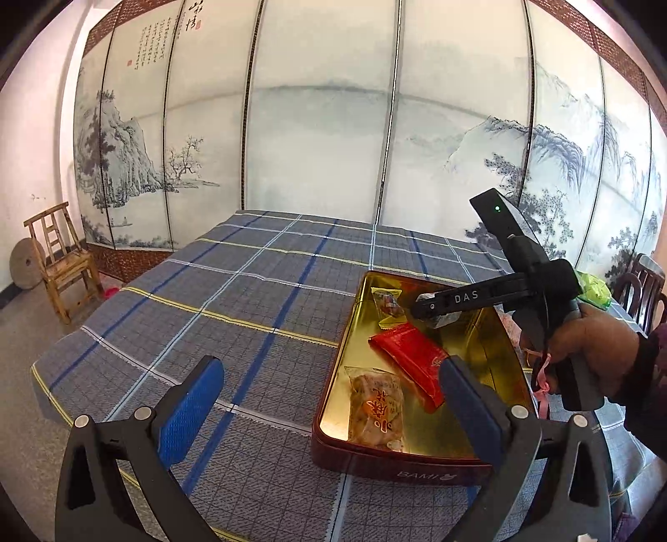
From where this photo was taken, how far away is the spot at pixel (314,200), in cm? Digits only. 84.6
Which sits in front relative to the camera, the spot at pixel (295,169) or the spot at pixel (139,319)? spot at pixel (139,319)
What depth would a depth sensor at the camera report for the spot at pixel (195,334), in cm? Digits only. 26.1
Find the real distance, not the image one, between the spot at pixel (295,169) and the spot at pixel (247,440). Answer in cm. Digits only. 81.8
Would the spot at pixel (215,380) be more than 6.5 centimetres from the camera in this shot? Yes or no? Yes.
